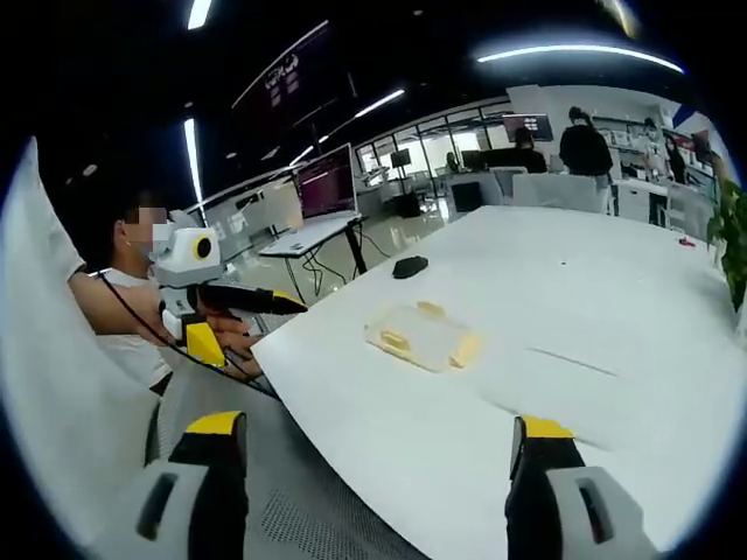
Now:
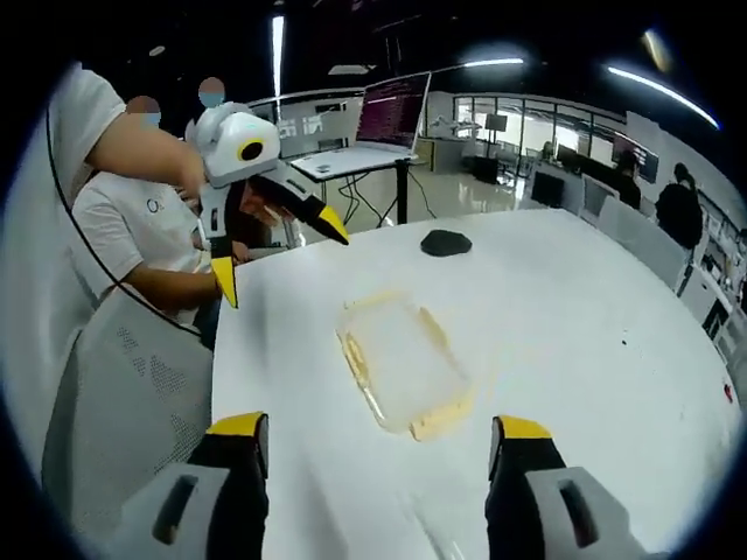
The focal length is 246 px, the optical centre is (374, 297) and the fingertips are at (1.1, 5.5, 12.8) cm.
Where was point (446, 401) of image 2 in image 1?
[461, 341]
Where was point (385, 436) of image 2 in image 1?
[439, 375]
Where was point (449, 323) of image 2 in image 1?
[442, 302]
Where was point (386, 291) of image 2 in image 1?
[387, 308]
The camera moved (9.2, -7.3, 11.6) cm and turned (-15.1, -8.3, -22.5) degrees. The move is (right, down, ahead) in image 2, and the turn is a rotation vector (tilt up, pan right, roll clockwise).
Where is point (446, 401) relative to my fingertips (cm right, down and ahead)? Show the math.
Match in image 1: (461, 341)
Lens distortion: small
Corrected for the turn = (461, 341) rotated by (15.1, 8.3, 22.5) degrees = (487, 316)
Disparity in y = 316 - 401 = -85 px
Pixels from centre = 316 - 297 = 19 px
Depth = (focal length · move down - pixels from centre · move ahead) / disparity = (246 · (-7.3) - 19 · 11.6) / (-85) = (-1795.8 - 220.4) / (-85) = -2016.2 / (-85) = 23.7 cm
Right of the camera ≈ 7.6 cm
Down from the camera ≈ 11.1 cm
From the fingertips = (right, down, depth) - fingertips = (7.6, 11.1, 23.7) - (1.1, 5.5, 12.8) = (6.5, 5.6, 10.9) cm
Would the fingertips close on that exact spot? no
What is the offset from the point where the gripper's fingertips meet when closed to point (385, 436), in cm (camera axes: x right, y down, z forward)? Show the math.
Match in image 1: (439, 375)
Lens distortion: too large to triangulate
Depth ≈ 20.5 cm
Right of the camera ≈ 1.0 cm
Down from the camera ≈ 13.1 cm
From the fingertips = (right, down, depth) - fingertips = (1.0, 13.1, 20.5) - (1.1, 5.5, 12.8) = (-0.1, 7.6, 7.7) cm
Would the fingertips close on that exact spot? no
